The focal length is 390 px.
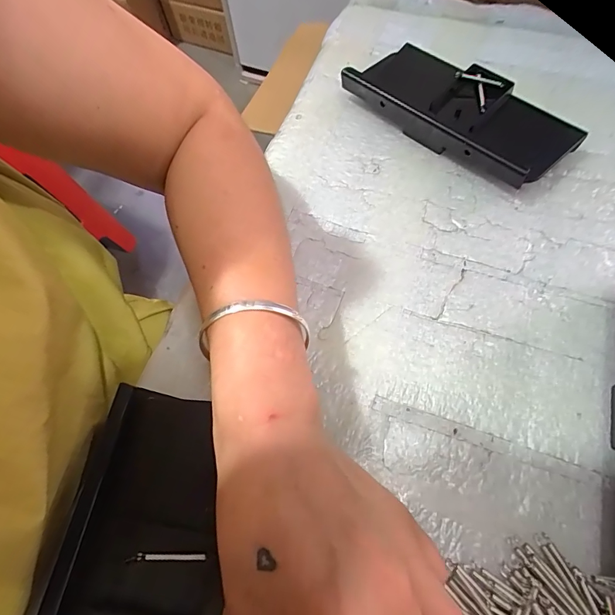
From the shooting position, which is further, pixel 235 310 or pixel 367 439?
pixel 367 439

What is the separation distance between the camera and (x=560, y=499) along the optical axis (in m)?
0.209

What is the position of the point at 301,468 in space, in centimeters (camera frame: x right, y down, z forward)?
(-0.2, 6.5, 15.8)

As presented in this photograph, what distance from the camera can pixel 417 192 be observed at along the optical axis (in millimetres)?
297

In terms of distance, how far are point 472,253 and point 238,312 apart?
175 mm

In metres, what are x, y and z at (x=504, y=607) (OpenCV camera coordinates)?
(0.095, 0.144, 0.187)

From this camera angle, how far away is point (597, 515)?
20.6 centimetres

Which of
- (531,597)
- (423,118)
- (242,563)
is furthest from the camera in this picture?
(423,118)

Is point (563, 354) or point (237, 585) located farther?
point (563, 354)

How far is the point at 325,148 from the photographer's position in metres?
0.321

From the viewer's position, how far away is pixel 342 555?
0.457 feet

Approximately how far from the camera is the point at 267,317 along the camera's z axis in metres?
0.185

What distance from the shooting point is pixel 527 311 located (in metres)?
0.255

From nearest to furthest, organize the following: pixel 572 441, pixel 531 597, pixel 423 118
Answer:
pixel 531 597 < pixel 572 441 < pixel 423 118

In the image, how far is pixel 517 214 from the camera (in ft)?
0.930

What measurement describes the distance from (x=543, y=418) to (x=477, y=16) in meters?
0.378

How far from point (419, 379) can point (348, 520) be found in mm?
111

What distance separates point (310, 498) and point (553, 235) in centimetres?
24.4

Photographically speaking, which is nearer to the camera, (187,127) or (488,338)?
(187,127)

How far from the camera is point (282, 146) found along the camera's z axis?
0.328 m

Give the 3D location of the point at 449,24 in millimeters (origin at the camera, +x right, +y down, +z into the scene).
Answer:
(135, -270, 372)

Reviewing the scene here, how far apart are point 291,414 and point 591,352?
0.197 metres

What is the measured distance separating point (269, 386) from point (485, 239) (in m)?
0.195
